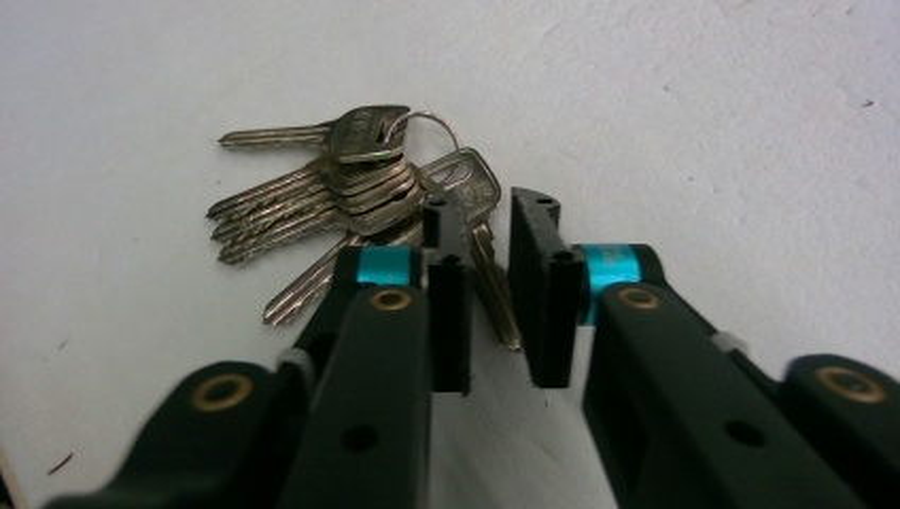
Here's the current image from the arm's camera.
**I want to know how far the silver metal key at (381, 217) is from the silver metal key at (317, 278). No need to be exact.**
Straight line: 21 millimeters.

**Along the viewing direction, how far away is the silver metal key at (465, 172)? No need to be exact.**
Depth: 121 millimeters.

